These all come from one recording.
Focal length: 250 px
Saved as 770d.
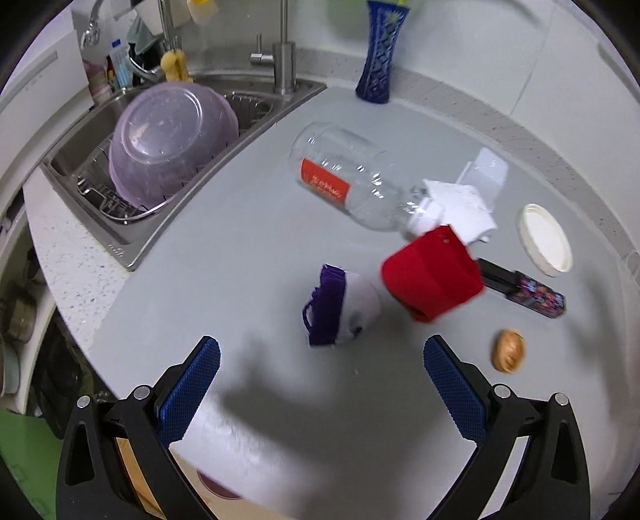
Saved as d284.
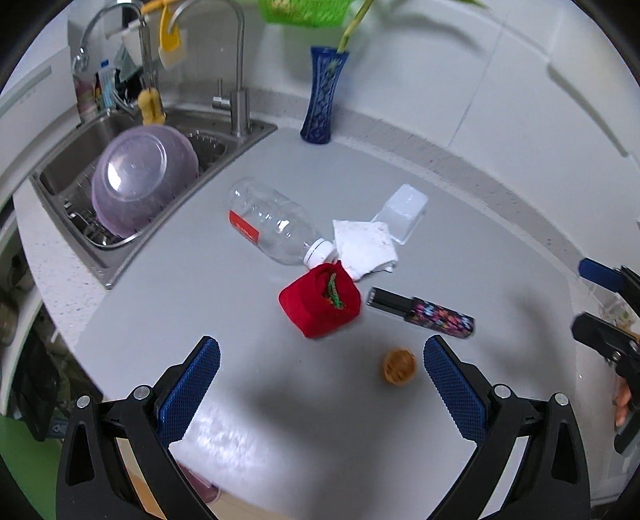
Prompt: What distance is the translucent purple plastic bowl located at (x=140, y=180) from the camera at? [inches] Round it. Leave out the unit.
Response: 10

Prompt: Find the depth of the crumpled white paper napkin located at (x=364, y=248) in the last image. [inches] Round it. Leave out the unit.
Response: 10

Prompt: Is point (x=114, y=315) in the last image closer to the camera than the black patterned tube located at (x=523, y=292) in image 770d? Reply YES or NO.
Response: NO

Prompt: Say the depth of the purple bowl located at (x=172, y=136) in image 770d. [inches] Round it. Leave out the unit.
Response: 8

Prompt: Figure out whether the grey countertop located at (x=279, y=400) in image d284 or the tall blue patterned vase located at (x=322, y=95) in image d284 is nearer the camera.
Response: grey countertop

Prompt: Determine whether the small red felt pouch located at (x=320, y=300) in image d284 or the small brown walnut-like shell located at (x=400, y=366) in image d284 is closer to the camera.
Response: small red felt pouch

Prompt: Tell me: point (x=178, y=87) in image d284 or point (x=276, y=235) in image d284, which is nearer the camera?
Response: point (x=276, y=235) in image d284

